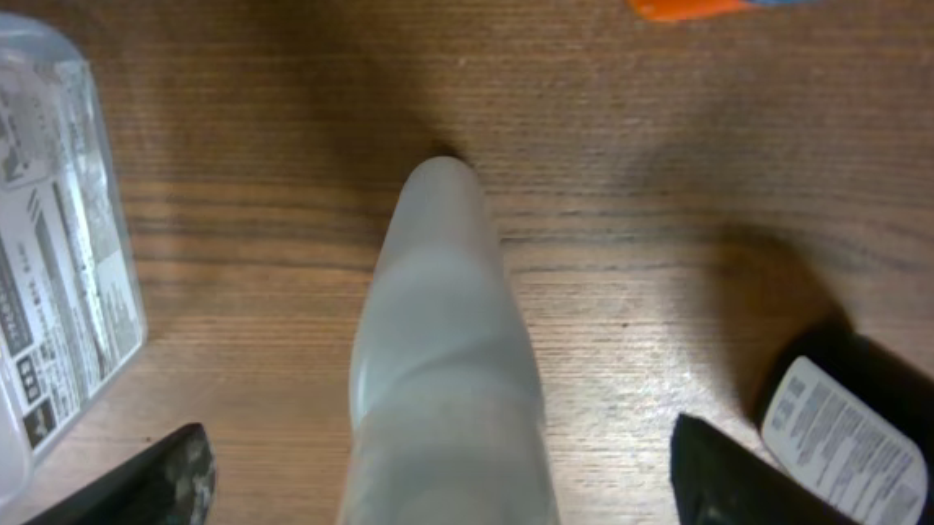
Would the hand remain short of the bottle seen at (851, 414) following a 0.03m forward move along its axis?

Yes

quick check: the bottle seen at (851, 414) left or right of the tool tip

Right

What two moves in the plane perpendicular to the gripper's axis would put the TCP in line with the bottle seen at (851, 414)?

Right 0.123m and down 0.031m

